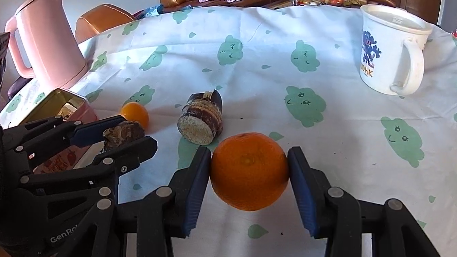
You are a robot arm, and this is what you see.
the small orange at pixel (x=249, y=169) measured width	4.2cm.
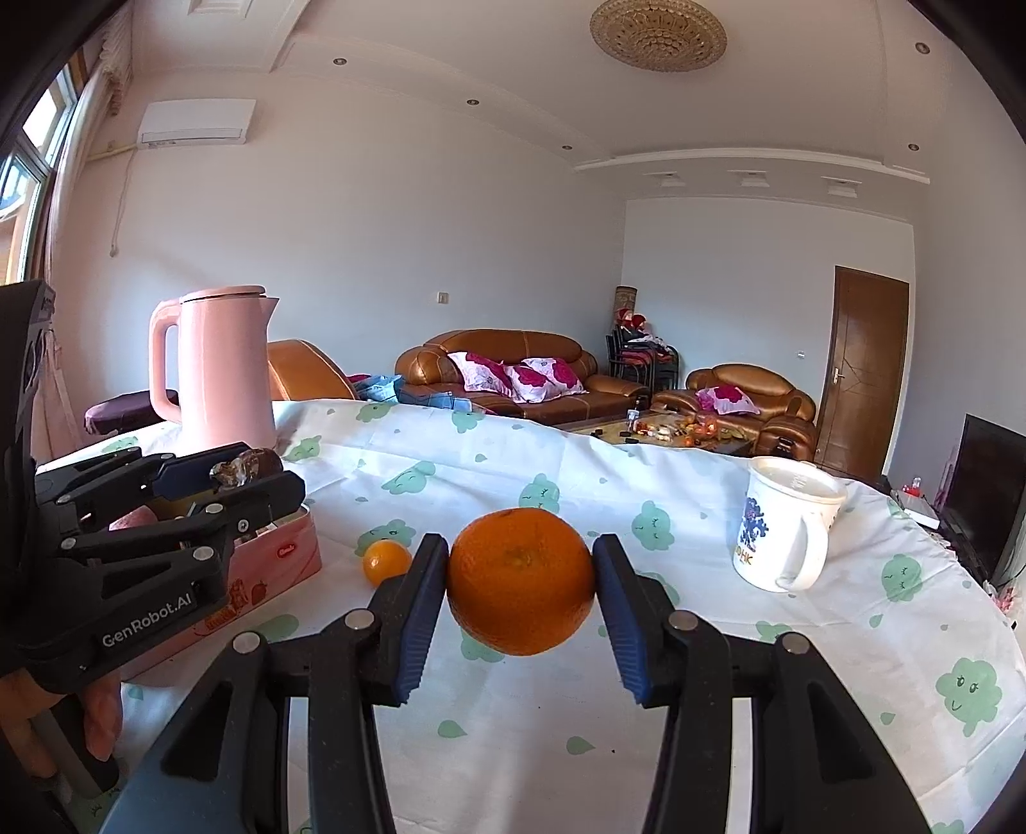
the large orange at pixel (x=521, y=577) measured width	4.2cm.
